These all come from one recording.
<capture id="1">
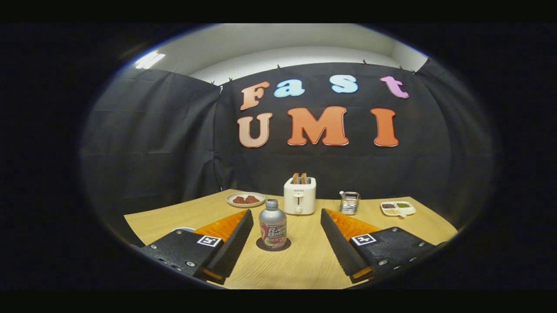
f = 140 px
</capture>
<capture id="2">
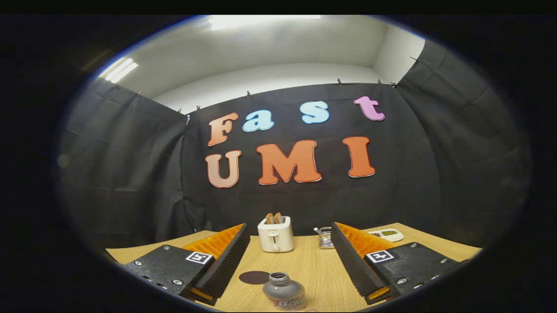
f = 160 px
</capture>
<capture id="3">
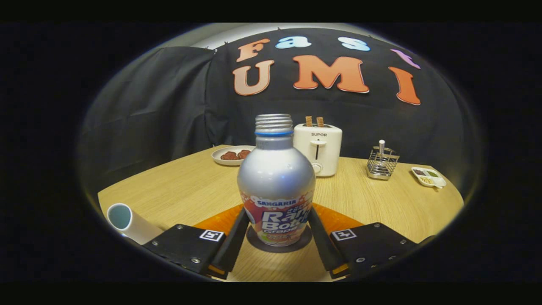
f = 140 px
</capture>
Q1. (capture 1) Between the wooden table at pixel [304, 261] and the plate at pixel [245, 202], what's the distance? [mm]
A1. 462 mm

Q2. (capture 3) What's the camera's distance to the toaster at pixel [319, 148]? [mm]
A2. 330 mm

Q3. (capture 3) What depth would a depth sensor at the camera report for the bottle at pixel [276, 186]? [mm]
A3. 87 mm

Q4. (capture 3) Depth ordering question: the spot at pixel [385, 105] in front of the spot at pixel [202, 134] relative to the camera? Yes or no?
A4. yes

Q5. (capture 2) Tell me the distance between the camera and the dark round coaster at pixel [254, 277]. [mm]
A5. 338 mm

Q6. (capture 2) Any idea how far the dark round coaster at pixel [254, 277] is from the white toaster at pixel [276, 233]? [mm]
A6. 213 mm

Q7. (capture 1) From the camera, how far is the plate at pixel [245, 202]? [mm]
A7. 639 mm

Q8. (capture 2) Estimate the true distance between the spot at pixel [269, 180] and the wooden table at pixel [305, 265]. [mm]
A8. 562 mm

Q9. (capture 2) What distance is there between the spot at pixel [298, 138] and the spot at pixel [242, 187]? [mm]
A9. 459 mm

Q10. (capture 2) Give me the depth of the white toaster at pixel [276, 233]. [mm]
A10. 517 mm

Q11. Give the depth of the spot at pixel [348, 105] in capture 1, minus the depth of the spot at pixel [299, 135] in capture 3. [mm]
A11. 352 mm

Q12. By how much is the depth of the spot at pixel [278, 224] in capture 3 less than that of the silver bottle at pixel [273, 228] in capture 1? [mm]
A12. 178 mm

